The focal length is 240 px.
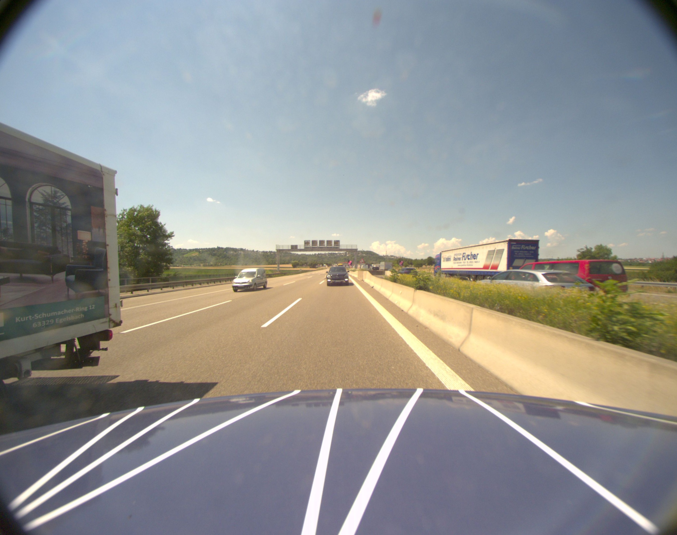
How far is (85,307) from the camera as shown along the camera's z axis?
2.99 metres

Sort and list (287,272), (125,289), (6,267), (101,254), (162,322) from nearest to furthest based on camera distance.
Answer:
1. (6,267)
2. (101,254)
3. (125,289)
4. (162,322)
5. (287,272)

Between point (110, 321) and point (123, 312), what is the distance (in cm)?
23

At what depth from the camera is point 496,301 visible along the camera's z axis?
478cm

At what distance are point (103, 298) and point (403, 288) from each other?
9.14m

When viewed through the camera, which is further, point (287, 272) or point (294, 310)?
point (287, 272)

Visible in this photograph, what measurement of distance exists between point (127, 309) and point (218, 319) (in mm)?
5045

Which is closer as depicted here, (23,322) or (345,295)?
(23,322)

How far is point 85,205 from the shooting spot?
303cm

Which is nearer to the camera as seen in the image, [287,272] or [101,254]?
[101,254]

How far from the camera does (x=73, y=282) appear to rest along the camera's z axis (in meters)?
2.86

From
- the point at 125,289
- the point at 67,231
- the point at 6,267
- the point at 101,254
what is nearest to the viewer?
the point at 6,267

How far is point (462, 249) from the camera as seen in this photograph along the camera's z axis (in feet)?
91.8

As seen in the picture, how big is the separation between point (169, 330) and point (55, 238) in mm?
5106

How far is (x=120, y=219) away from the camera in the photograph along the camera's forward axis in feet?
11.5

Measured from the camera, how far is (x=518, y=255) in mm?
18806

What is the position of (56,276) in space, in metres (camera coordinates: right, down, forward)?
(-3.21, 0.07, 2.69)

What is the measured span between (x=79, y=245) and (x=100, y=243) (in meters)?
0.27

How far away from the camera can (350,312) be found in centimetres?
878

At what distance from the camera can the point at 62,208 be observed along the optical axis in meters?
2.77

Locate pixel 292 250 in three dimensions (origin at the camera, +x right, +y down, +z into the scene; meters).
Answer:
(-12.17, -4.93, 61.35)

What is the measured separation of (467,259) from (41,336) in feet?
98.2

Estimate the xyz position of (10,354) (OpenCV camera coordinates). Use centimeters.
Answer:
(-320, 82, 231)
